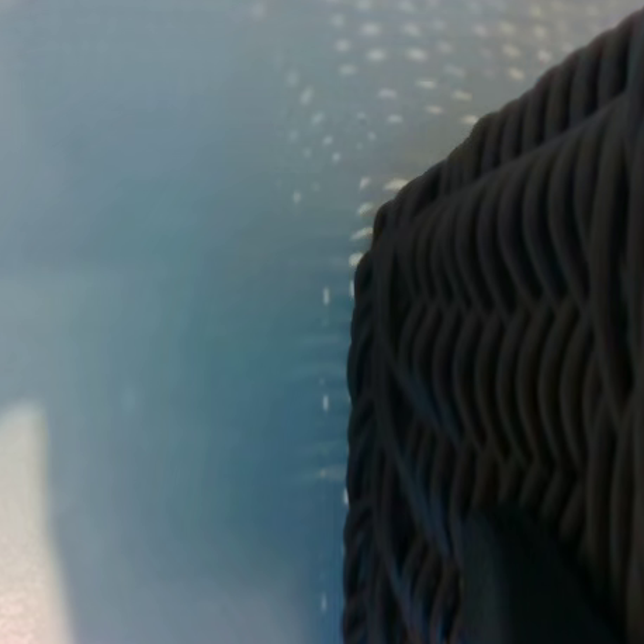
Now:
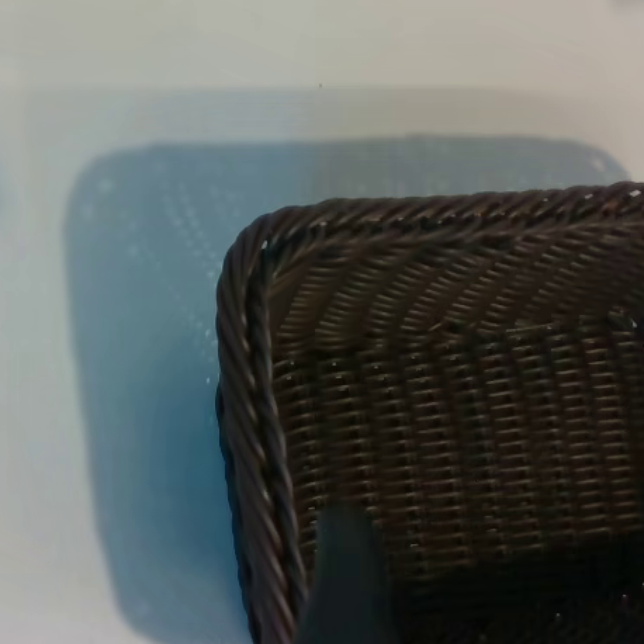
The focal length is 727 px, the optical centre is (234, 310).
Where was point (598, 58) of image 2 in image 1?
out of view
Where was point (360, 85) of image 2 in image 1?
out of view
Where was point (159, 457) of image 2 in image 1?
[221, 375]
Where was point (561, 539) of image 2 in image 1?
out of view
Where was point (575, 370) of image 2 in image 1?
out of view
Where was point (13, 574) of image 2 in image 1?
out of view
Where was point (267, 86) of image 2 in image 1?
out of view
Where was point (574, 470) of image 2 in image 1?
out of view
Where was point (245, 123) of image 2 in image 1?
out of view
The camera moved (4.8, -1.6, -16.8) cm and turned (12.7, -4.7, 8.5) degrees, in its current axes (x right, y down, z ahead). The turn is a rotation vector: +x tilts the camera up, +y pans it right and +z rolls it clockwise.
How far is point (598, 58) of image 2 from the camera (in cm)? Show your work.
Same point in image 1: out of view, so can't triangulate
Estimated depth ≈ 47.6 cm
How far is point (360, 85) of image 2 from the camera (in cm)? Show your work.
Same point in image 1: out of view, so can't triangulate
Estimated depth ≈ 40.2 cm
